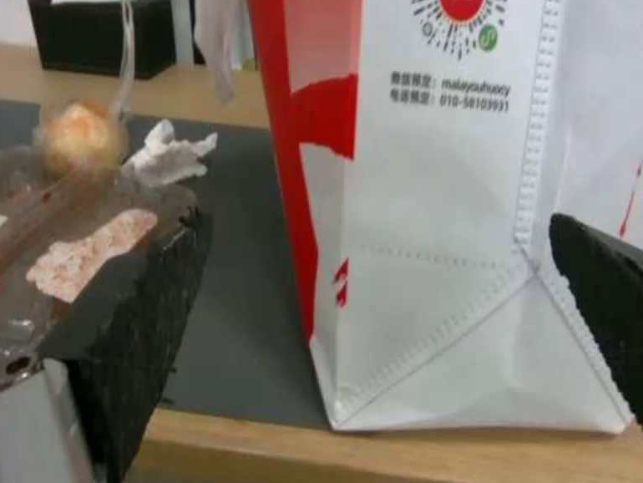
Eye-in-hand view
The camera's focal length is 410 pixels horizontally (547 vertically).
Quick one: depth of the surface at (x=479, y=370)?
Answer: About 23.9 cm
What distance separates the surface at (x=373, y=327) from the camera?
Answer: About 23.7 cm
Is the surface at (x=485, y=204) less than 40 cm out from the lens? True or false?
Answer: True
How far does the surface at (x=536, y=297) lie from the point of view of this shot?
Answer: About 22.0 cm
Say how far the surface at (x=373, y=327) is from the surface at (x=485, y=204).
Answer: About 8.2 cm
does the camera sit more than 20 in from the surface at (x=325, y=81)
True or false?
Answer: False
